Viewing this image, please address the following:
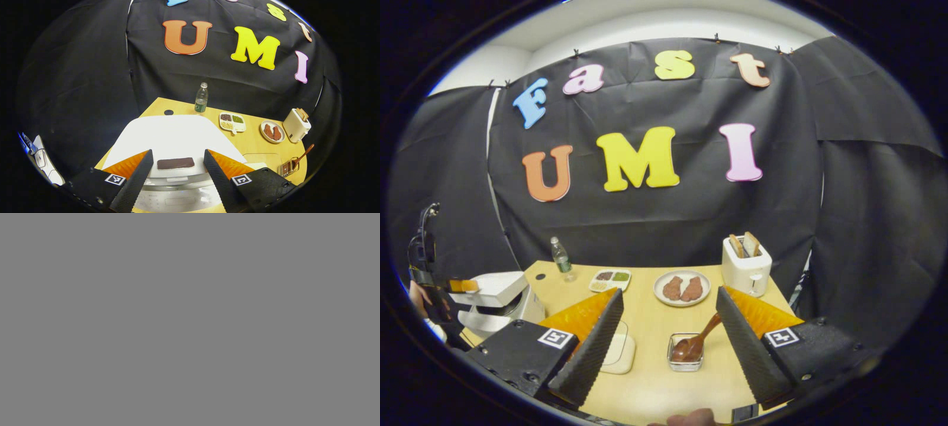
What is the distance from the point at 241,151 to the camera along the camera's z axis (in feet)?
1.274

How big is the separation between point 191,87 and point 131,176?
674 mm

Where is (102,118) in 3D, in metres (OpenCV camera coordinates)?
(-0.587, 0.091, 0.572)

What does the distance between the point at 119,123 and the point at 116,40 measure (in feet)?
2.243

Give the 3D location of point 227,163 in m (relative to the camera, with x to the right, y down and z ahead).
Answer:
(0.045, 0.076, 0.107)

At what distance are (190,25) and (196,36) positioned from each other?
0.293ft

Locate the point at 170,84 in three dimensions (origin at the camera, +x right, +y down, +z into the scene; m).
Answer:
(-0.131, -0.169, 0.704)

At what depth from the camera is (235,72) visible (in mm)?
620

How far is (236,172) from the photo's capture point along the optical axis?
0.276ft

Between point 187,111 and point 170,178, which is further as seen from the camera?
point 187,111

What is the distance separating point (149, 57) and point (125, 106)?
443 mm

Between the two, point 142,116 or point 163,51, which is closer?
point 142,116

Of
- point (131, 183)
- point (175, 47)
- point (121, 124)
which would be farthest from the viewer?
point (121, 124)

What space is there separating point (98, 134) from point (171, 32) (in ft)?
3.052

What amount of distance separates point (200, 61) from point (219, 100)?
0.316 meters

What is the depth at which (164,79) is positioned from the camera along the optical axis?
689 mm

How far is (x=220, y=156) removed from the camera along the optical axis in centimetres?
12.9

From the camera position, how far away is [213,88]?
692 mm

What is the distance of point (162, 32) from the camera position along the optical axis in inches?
20.96

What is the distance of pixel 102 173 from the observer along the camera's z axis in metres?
0.056

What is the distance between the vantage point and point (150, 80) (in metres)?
0.712

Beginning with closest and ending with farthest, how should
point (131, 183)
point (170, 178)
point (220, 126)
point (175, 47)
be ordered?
point (131, 183), point (170, 178), point (220, 126), point (175, 47)

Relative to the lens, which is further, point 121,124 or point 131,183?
point 121,124
